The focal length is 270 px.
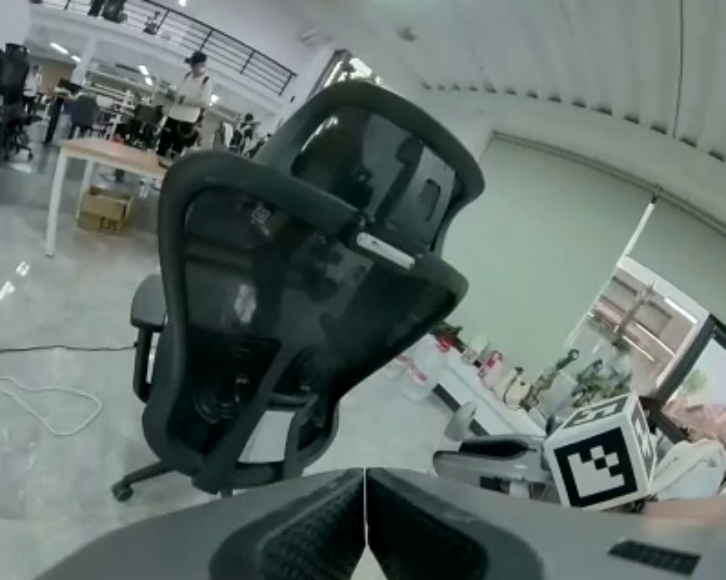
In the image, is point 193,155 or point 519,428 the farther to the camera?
point 519,428

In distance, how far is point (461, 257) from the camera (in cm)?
274.0

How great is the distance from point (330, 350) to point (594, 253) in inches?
95.26

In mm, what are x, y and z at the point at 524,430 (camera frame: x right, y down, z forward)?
(1287, 1066, 1794)

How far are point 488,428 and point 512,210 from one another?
6.590ft

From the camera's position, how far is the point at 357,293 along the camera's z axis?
0.441 metres

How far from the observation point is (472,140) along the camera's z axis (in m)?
2.715

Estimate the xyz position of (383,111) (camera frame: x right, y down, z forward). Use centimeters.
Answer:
(2.3, -21.1, 30.2)

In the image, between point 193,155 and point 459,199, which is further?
point 459,199

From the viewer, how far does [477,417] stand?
2.050 meters

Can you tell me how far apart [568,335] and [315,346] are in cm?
228.0

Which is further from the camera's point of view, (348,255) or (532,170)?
(532,170)

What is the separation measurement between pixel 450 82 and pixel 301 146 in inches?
138.97

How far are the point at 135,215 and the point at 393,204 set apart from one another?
10.129 ft

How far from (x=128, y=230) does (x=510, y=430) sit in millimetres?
3896

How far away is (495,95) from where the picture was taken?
2.507 metres

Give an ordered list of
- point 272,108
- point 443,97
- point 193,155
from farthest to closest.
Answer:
point 272,108, point 443,97, point 193,155

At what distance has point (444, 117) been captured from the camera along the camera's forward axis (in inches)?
118.64

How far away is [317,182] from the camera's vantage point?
0.344 metres

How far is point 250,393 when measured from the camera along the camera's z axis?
465 mm

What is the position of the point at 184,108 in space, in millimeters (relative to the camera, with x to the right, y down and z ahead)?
(-2499, -2692, 3253)

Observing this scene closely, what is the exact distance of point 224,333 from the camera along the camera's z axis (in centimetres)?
42.7

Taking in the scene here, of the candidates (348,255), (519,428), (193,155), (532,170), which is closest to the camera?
(193,155)
